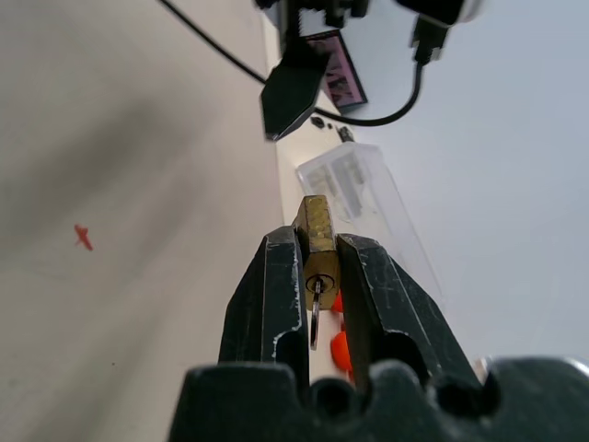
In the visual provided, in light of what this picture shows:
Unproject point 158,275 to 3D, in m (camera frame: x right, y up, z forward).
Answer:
(-0.082, -0.034, 0.224)

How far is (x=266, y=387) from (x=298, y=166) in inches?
18.03

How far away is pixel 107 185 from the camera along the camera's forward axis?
0.217 m

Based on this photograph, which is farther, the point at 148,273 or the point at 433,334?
the point at 148,273

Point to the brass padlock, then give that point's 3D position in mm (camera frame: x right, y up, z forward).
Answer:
[317, 221], at (7, 0, 102)

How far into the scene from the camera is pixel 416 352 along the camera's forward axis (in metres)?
0.060

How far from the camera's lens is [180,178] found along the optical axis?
0.278 meters

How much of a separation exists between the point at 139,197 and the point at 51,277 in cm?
8.0

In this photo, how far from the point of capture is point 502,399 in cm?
4.6

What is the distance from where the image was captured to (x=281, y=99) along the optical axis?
0.171 meters

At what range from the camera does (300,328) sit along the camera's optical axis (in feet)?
0.200

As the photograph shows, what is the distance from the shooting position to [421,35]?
0.191 m

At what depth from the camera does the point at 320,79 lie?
0.585 ft

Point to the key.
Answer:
[315,313]

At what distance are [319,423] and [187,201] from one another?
244 millimetres

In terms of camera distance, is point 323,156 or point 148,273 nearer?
point 148,273

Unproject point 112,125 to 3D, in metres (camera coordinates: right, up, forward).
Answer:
(-0.118, 0.063, 0.240)

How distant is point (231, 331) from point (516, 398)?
0.139ft

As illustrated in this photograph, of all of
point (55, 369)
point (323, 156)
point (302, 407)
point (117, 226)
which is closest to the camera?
point (302, 407)
